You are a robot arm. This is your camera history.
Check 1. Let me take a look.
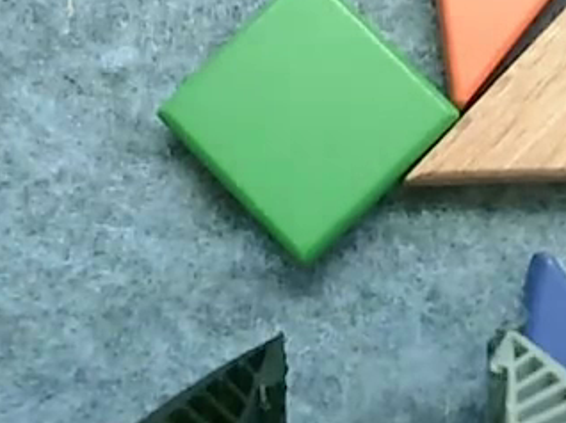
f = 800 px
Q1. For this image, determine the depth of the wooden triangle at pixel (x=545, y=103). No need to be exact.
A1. Roughly 0.13 metres.

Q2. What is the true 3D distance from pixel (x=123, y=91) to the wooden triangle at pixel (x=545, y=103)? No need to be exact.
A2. Roughly 0.07 metres.

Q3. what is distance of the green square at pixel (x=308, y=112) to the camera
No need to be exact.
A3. Roughly 0.13 metres.

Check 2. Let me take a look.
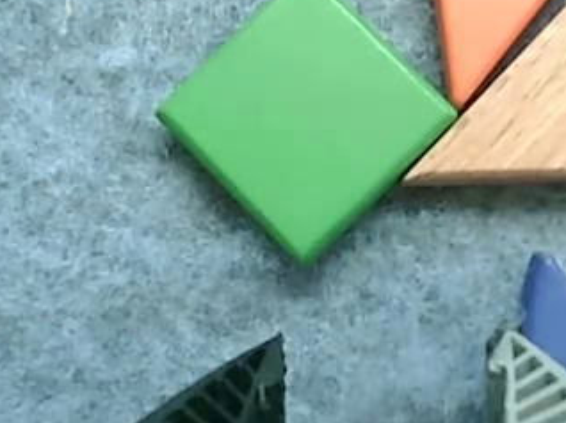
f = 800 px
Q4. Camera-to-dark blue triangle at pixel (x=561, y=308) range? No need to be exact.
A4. Roughly 0.12 metres.

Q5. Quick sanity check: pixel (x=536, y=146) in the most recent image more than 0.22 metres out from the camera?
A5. No.

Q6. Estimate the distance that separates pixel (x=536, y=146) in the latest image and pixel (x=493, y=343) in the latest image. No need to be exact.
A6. Roughly 0.03 metres.

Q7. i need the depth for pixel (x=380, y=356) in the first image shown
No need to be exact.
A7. Roughly 0.13 metres.

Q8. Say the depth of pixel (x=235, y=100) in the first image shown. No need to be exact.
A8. Roughly 0.13 metres.

